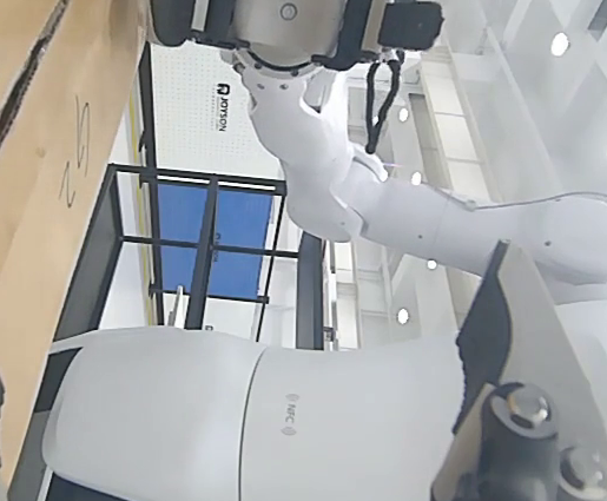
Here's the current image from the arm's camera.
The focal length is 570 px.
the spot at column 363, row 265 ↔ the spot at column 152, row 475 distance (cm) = 504.5
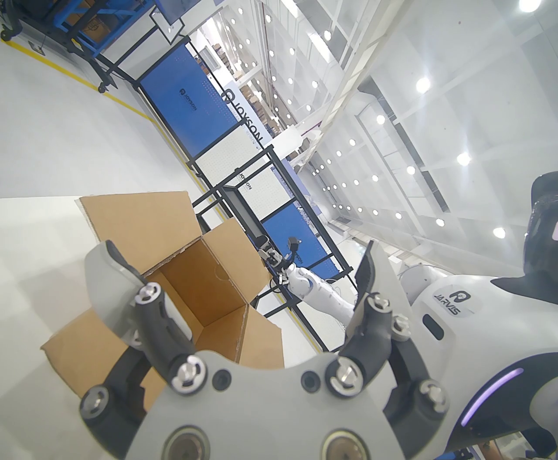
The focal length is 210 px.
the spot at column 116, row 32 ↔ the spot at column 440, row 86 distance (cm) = 517.5
